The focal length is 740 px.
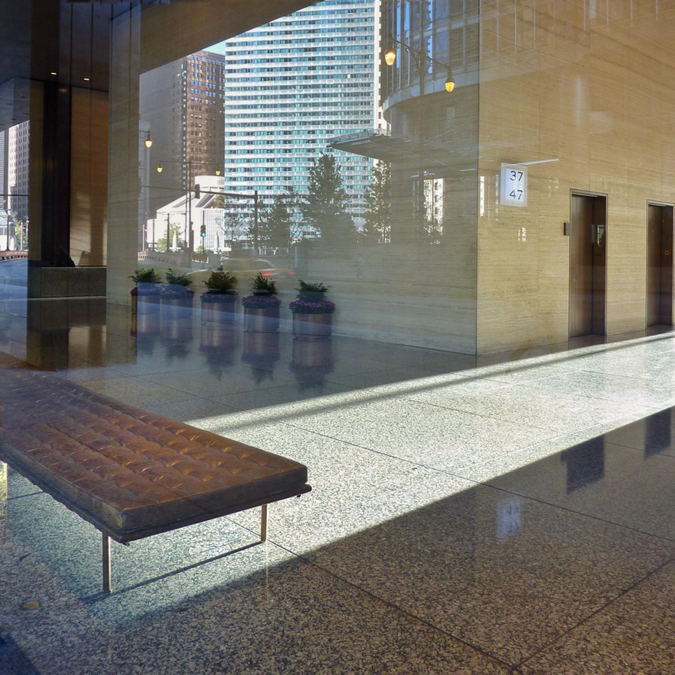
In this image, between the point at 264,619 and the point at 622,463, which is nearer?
the point at 264,619

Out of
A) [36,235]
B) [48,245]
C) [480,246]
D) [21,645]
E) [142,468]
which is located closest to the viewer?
[21,645]

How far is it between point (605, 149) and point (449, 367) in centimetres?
491

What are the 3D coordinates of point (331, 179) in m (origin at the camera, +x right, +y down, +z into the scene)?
(-0.09, -2.32, 10.83)

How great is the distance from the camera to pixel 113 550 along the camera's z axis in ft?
10.7

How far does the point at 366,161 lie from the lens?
34.5ft

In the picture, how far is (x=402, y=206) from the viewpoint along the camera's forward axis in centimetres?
1018

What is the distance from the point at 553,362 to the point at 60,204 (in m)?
11.4

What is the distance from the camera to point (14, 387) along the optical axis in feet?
15.0

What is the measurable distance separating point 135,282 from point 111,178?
3.51m

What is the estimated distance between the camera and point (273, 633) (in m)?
2.52

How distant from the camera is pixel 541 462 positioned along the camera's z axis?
15.2ft

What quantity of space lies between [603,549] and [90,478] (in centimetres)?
222

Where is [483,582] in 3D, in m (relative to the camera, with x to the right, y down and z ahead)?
(0.58, 0.97, 2.93)

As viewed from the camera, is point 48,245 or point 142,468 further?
point 48,245

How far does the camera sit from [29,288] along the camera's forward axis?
37.1 ft

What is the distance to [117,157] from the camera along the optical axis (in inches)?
602

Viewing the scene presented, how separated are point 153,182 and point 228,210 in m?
1.83

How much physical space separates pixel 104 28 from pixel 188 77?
1.84 m

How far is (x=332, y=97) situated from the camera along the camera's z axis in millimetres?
10672

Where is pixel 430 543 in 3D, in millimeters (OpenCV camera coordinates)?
(417, 925, 3314)

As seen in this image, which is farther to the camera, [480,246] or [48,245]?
[48,245]

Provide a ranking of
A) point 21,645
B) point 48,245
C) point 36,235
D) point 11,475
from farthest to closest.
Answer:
1. point 48,245
2. point 36,235
3. point 11,475
4. point 21,645
